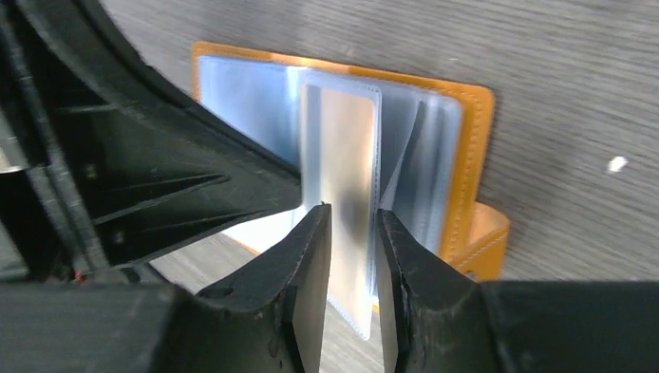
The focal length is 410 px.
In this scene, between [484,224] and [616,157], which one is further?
[484,224]

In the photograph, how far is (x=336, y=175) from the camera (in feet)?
0.539

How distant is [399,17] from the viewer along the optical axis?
0.479 ft

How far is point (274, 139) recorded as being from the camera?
7.41 inches

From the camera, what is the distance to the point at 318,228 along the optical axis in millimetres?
124

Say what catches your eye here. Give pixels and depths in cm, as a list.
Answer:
- grey card (346,156): 15.8 cm

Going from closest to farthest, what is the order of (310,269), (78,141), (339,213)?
(310,269), (78,141), (339,213)

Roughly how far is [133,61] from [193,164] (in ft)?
0.135

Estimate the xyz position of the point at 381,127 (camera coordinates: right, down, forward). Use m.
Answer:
(0.019, -0.022, 0.149)

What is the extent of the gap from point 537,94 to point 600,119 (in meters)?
0.019

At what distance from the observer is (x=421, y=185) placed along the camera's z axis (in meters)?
0.146

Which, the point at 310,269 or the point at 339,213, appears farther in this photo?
the point at 339,213

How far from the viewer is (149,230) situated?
0.163 metres

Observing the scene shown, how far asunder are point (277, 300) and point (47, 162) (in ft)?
0.309

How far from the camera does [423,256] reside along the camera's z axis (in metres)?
0.096

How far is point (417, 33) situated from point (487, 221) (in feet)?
0.235

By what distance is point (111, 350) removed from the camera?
0.105 feet

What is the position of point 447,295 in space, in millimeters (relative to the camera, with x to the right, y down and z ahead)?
(21, 19, 72)
